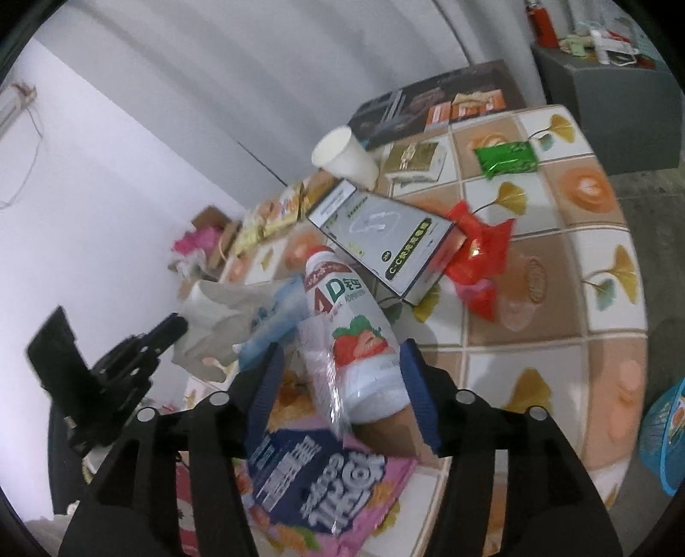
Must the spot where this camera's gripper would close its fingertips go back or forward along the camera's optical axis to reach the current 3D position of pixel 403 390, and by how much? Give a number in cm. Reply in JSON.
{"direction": "forward", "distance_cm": 4.2}

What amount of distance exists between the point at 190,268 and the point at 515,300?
131.8 centimetres

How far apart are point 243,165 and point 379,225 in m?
1.196

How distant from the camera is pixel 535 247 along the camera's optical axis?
18.4 centimetres

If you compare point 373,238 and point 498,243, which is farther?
point 373,238

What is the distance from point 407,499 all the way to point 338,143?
404 millimetres

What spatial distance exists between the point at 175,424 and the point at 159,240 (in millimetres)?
1727

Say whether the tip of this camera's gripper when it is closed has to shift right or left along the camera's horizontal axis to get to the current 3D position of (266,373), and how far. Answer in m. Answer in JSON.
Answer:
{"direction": "left", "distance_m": 0.029}

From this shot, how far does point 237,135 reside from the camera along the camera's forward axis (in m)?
1.131

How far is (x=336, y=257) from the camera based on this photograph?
0.945 feet

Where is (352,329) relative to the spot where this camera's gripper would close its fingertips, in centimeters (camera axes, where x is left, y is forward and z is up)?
(-0.8, 5.9, 0.3)

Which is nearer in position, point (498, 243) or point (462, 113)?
point (498, 243)

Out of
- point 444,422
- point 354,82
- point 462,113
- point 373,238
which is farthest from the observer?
point 354,82

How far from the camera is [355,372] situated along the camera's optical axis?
0.163 metres

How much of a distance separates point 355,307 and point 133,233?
166.4 cm

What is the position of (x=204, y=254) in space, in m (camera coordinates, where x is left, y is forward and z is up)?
(0.672, 1.189, 0.141)

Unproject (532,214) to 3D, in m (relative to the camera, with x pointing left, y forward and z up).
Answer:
(-0.184, 0.197, 0.066)

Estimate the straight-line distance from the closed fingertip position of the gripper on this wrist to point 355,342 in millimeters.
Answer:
51

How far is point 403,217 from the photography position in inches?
9.86

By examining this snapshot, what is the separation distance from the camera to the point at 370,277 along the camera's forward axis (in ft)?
0.954

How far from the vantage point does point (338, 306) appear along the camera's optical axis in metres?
0.209

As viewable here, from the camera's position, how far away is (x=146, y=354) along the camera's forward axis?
177mm

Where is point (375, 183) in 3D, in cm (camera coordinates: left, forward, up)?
(-5.4, 37.7, 15.0)

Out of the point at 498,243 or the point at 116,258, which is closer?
the point at 498,243

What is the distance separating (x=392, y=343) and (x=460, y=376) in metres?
0.064

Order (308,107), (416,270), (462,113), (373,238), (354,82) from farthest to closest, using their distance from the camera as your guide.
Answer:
(308,107) > (354,82) > (462,113) > (373,238) > (416,270)

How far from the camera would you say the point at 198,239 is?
4.102 feet
